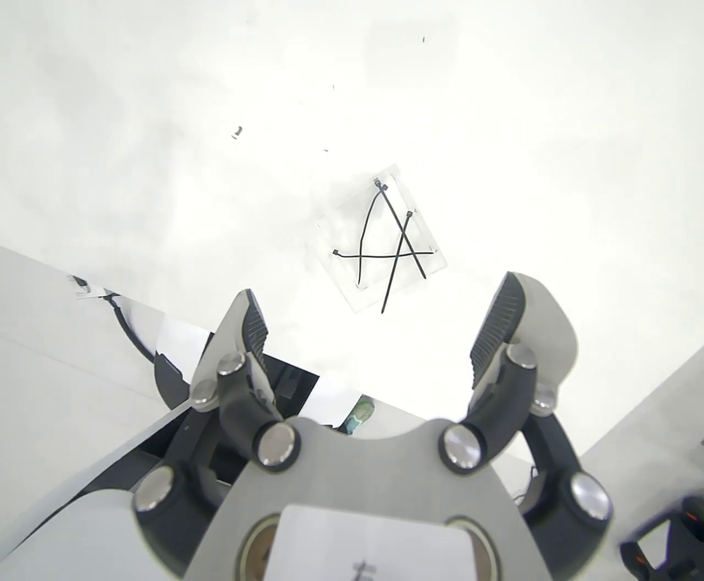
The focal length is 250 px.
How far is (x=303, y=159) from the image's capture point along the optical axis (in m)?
0.218

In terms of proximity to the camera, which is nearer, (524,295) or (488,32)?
(524,295)

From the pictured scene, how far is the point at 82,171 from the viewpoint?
0.737ft

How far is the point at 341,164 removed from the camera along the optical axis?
21.9cm

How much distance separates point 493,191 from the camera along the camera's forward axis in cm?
22.2

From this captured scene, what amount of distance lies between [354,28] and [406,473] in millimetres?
267

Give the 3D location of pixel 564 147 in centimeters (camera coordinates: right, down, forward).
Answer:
(16.2, -10.6, 20.8)

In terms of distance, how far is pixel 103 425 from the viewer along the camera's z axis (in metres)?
1.222

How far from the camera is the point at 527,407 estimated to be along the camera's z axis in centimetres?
6.8

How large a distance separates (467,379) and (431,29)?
0.338m

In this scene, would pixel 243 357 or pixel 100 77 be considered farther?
pixel 100 77

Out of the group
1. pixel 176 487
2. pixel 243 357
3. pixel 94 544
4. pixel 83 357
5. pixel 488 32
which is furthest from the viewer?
pixel 83 357

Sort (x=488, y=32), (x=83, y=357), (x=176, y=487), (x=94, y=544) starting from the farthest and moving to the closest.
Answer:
(x=83, y=357)
(x=94, y=544)
(x=488, y=32)
(x=176, y=487)

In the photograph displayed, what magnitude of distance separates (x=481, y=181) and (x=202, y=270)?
290mm

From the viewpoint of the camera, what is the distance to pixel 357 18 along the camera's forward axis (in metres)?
0.185

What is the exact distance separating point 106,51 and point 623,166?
0.439 m

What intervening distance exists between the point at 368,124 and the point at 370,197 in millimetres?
60

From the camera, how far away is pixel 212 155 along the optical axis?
0.219 metres

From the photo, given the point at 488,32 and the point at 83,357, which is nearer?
the point at 488,32

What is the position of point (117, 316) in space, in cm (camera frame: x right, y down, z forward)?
(-101.7, 17.6, 97.5)

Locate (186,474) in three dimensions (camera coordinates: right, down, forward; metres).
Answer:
(-0.049, 0.053, 0.064)

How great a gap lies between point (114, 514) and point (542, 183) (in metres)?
0.547

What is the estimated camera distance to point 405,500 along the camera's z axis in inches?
1.97
